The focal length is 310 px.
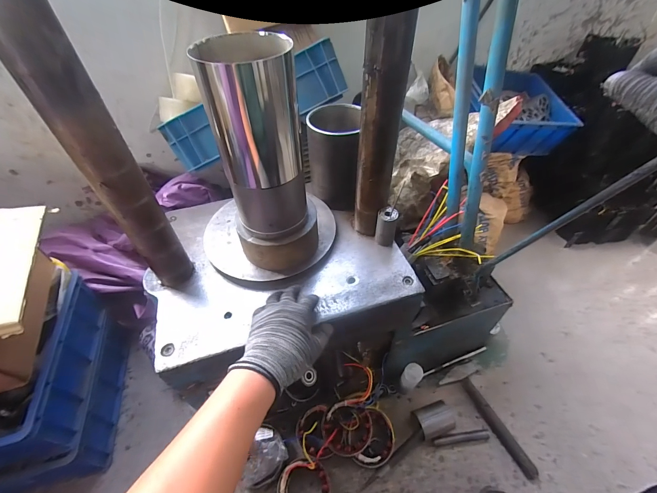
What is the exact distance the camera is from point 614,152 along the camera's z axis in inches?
38.53

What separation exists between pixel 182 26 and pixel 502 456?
1.321 m

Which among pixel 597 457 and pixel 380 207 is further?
pixel 597 457

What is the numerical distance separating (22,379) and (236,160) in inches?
25.57

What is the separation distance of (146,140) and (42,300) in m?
0.540

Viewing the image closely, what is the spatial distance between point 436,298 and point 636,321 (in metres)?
0.831

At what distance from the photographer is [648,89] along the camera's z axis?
284mm

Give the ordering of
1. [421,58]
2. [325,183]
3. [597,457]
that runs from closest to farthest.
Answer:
[325,183]
[597,457]
[421,58]

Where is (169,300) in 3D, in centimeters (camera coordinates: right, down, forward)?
(-28.3, 9.6, 54.7)

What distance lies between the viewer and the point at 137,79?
0.919 meters

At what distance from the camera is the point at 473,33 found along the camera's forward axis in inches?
18.76

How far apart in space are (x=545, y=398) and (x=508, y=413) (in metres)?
0.124

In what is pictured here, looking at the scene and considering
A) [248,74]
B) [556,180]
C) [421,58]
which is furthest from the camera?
[556,180]

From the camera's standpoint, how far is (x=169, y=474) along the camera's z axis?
0.913ft

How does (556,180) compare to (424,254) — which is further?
(556,180)

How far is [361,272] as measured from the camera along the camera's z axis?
580 millimetres

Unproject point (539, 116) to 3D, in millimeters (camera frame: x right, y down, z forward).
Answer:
(739, -453, 1077)

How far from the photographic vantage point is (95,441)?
71.1 centimetres

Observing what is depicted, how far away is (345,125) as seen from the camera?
65.4cm

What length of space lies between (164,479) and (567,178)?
1.435 metres

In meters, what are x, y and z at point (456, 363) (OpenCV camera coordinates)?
(0.371, 0.338, 0.892)

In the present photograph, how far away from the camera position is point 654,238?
1203mm

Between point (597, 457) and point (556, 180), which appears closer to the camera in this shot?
point (597, 457)
